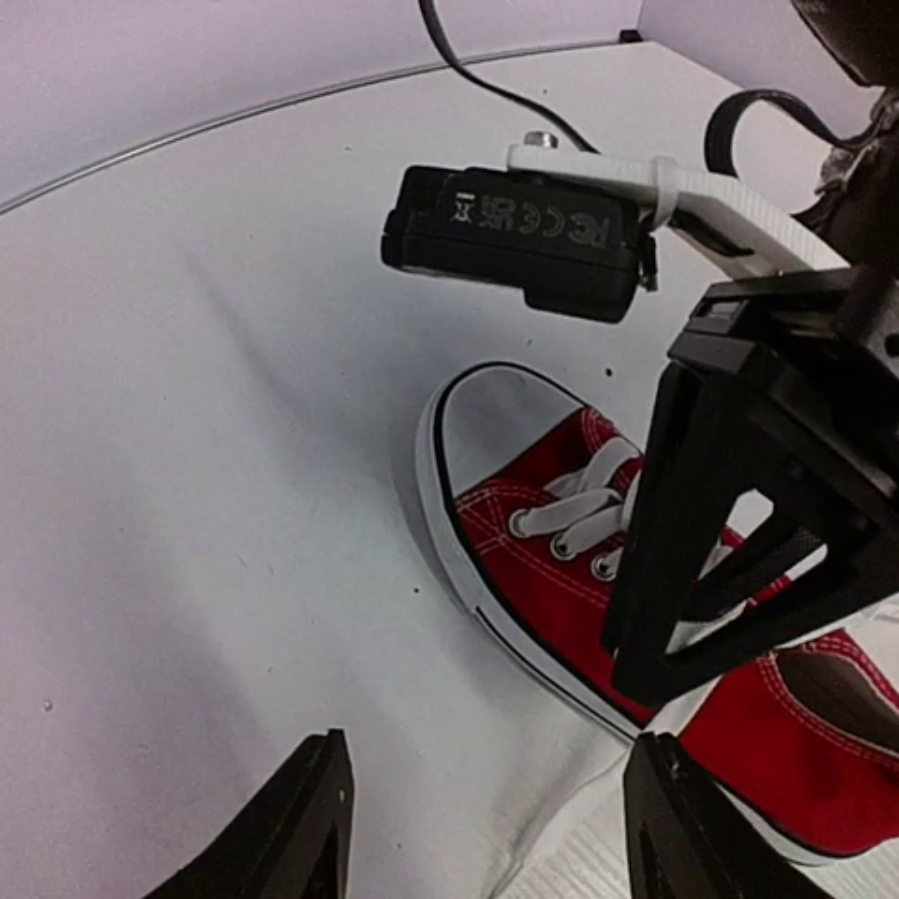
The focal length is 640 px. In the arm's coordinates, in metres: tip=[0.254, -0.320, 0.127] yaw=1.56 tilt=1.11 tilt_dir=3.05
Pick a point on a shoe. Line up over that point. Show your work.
Shoe: pixel (806, 735)
Spot straight below the gripper: (443, 811)
Offset right in the image ≈ 0.116 m
Offset up in the image ≈ 0.014 m
Image right, in the arm's axes = (cos(yaw), sin(yaw)) = (cos(1.56), sin(1.56)) = (0.011, 1.000)
Image up, in the arm's axes = (-sin(yaw), cos(yaw)) = (-1.000, 0.011)
Move = offset right × image right + offset up × image up = 0.116 × (0.011, 1.000) + 0.014 × (-1.000, 0.011) = (-0.013, 0.116) m
New position = tip + move = (0.254, -0.320) + (-0.013, 0.116) = (0.241, -0.204) m
Length of the move = √((-0.013)² + 0.116²) = 0.117 m
Lined up before moving (within 0.02 m)? 0.117 ≥ 0.02, so no
